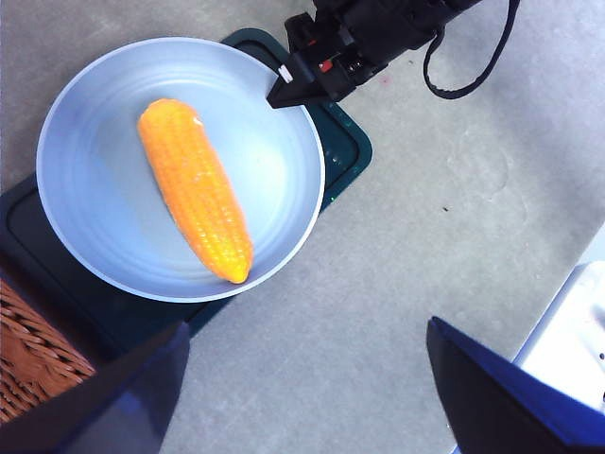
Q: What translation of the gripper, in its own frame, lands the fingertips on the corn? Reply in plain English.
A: Looks like 0.082 meters to the left, 0.003 meters up and 0.181 meters forward.
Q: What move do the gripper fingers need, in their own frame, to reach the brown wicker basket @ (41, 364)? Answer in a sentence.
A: Move 0.156 meters to the left, 0.090 meters down and 0.100 meters forward.
